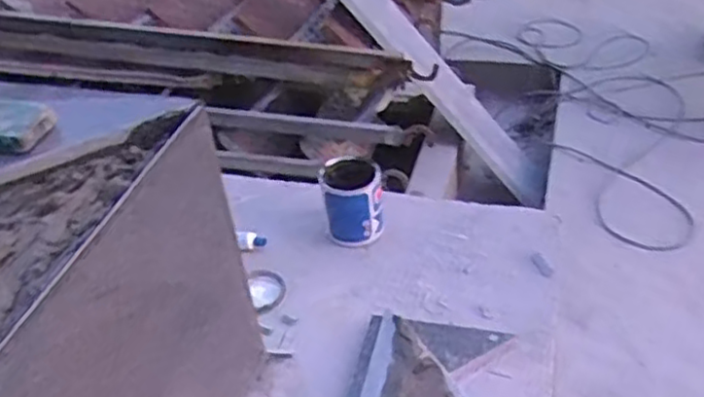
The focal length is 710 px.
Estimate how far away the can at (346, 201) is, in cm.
121.1
